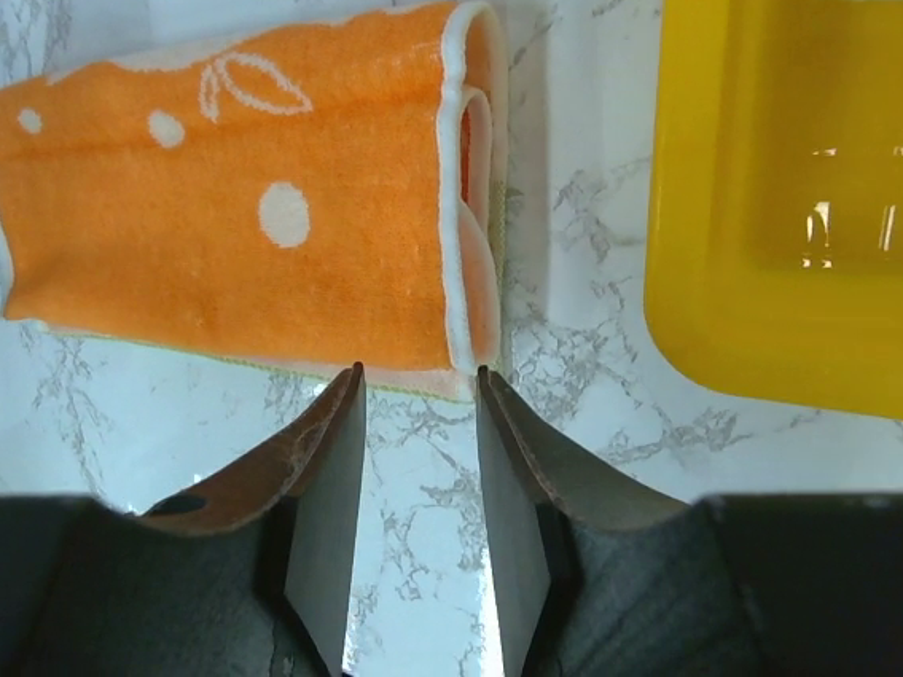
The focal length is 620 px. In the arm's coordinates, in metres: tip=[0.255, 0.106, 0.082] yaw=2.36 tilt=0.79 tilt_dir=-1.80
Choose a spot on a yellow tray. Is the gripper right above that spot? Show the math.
Yellow tray: pixel (792, 263)
Going straight down, the gripper lands at: (498, 331)
Gap right in the picture ≈ 0.078 m
Gap up in the picture ≈ 0.024 m
Picture right, in the arm's axes = (cos(yaw), sin(yaw)) = (cos(2.36), sin(2.36)) = (-0.710, 0.704)
Picture up, in the arm's axes = (-sin(yaw), cos(yaw)) = (-0.704, -0.710)
Move = gap right · picture right + gap up · picture up = 0.078 · (-0.710, 0.704) + 0.024 · (-0.704, -0.710) = (-0.072, 0.038) m
New position = tip + move = (0.255, 0.106) + (-0.072, 0.038) = (0.183, 0.144) m
Distance to move = √((-0.072)² + 0.038²) = 0.081 m
Lined up (within 0.02 m)? 0.081 ≥ 0.02, so no
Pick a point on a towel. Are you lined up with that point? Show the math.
Towel: pixel (276, 198)
Going straight down, the gripper lands at: (498, 331)
Gap right in the picture ≈ -0.088 m
Gap up in the picture ≈ 0.039 m
Picture right, in the arm's axes = (cos(yaw), sin(yaw)) = (cos(2.36), sin(2.36)) = (-0.710, 0.704)
Picture up, in the arm's axes = (-sin(yaw), cos(yaw)) = (-0.704, -0.710)
Move = gap right · picture right + gap up · picture up = -0.088 · (-0.710, 0.704) + 0.039 · (-0.704, -0.710) = (0.035, -0.090) m
New position = tip + move = (0.255, 0.106) + (0.035, -0.090) = (0.290, 0.016) m
Distance to move = √(0.035² + (-0.090)²) = 0.097 m
Lined up (within 0.02 m)? 0.097 ≥ 0.02, so no
